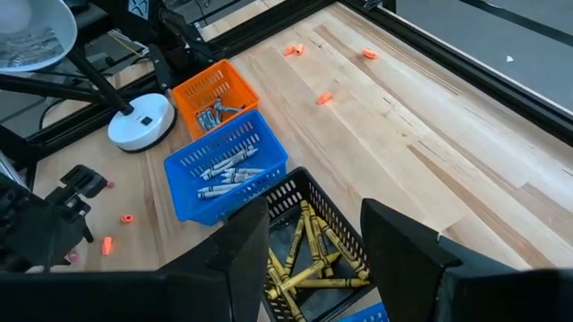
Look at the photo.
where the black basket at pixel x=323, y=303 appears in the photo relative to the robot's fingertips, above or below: Below
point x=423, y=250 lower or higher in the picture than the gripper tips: Lower
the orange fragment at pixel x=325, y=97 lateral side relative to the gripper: Right
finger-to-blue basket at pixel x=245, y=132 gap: 34 cm
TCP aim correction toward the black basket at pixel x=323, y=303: 2 cm right, 19 cm down
